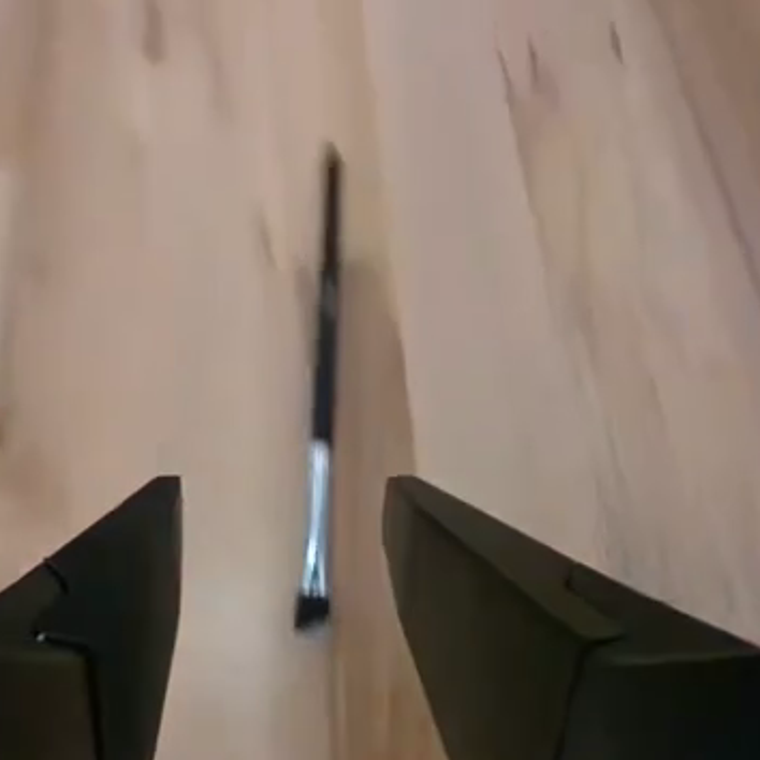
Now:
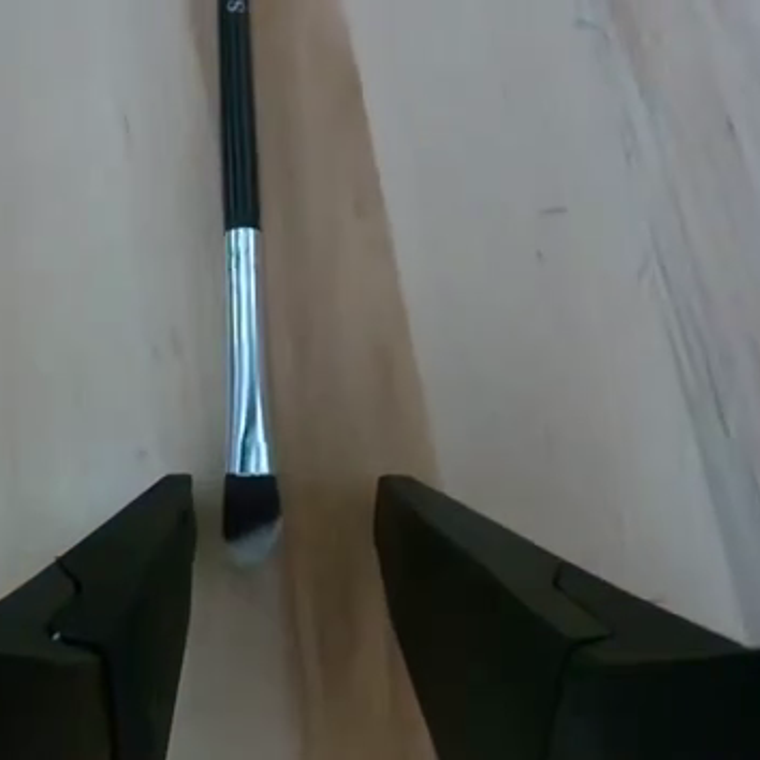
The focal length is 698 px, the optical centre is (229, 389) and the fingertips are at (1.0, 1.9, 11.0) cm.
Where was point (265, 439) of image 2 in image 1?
[324, 568]
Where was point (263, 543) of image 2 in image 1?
[316, 633]
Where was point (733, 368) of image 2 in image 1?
[644, 555]
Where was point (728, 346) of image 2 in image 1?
[642, 541]
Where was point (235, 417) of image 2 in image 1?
[307, 552]
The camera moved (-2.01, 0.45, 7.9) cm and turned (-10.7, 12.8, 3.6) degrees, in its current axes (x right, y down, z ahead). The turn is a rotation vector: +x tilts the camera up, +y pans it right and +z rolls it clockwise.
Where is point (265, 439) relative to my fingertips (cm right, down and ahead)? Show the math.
Match in image 1: (324, 568)
Lens distortion: small
With the camera's turn undone = (324, 568) rotated by (10.7, -12.8, -3.6) degrees = (173, 432)
Shift in x = 173 - 265 = -92 px
Pixels from centre = 173 - 229 = -56 px
Depth = (focal length · move right - pixels from centre · move ahead) / shift = (698 · (-2.01) - (-56) · 7.9) / (-92) = (-1402.98 - (-442.4)) / (-92) = -960.58 / (-92) = 10.4 cm
Right of the camera = (x - centre x) · depth / focal length = (265 - 229) · 10.4 / 698 = 0.5 cm
Down from the camera = (y - centre y) · depth / focal length = (439 - 389) · 10.4 / 698 = 0.7 cm
From the fingertips = (right, down, depth) - fingertips = (0.5, 0.7, 10.4) - (1.0, 1.9, 11.0) = (-0.5, -1.2, -0.6) cm
Between the fingers? maybe
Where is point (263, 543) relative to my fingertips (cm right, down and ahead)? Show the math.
Match in image 1: (316, 633)
Lens distortion: small
With the camera's turn undone = (316, 633) rotated by (10.7, -12.8, -3.6) degrees = (169, 492)
Shift in x = 169 - 263 = -94 px
Pixels from centre = 169 - 229 = -60 px
Depth = (focal length · move right - pixels from centre · move ahead) / shift = (698 · (-2.01) - (-60) · 7.9) / (-94) = (-1402.98 - (-474)) / (-94) = -928.98 / (-94) = 9.9 cm
Right of the camera = (x - centre x) · depth / focal length = (263 - 229) · 9.9 / 698 = 0.5 cm
Down from the camera = (y - centre y) · depth / focal length = (543 - 389) · 9.9 / 698 = 2.2 cm
From the fingertips = (right, down, depth) - fingertips = (0.5, 2.2, 9.9) - (1.0, 1.9, 11.0) = (-0.5, 0.3, -1.1) cm
Between the fingers? yes
